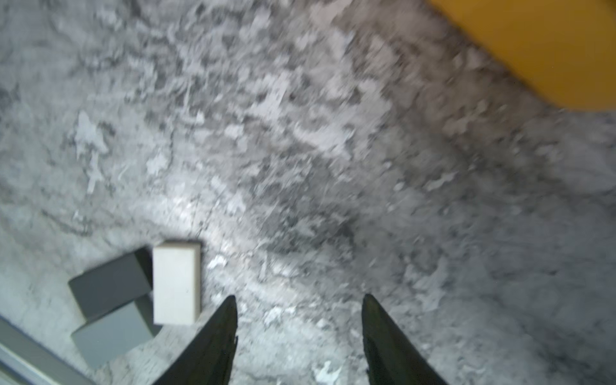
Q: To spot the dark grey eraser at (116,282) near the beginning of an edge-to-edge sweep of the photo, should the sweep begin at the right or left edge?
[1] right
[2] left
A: 2
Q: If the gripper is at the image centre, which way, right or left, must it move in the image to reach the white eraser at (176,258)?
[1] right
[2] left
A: 2
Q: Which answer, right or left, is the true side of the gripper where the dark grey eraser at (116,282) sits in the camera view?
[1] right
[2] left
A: 2
